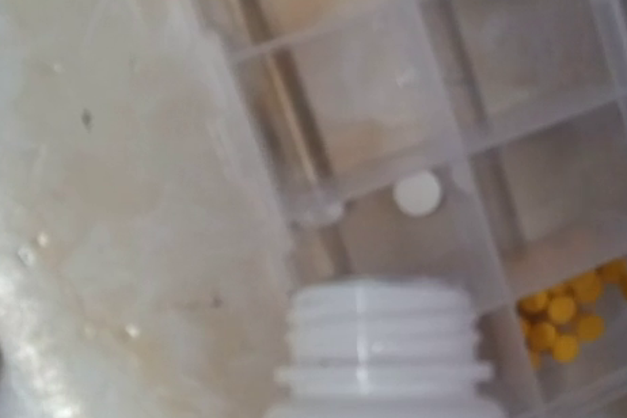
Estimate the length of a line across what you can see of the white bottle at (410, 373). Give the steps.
Actual span ~ 2.9 cm
Opposite edges: (278, 373), (490, 373)
Apparent span = 490 - 278 = 212 px
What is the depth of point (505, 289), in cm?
13.0
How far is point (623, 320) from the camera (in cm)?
13.6
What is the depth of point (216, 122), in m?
0.118
